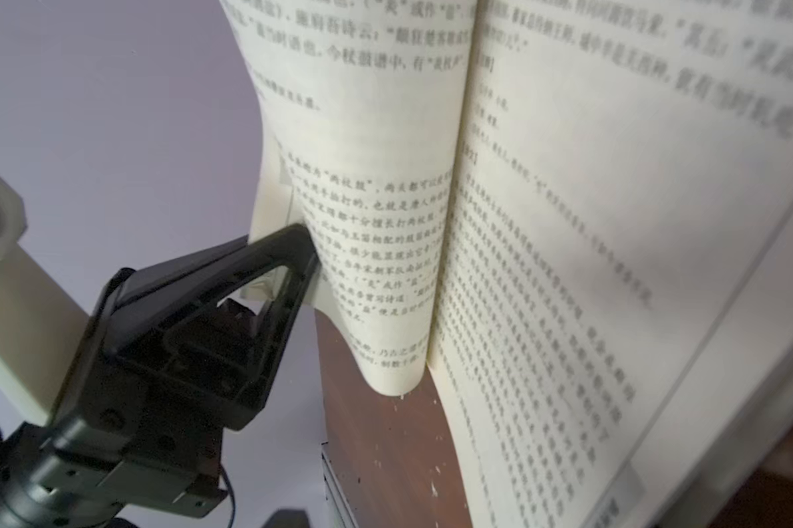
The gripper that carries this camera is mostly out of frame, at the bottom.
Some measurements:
Specify the displacement of the fingertips to the book at [648, 106], resolved along the gripper's left-right, up-down and forward-back axes. Report lengths in metres. Tell me briefly.

Approximately 0.036 m right, 0.075 m up and 0.027 m forward.

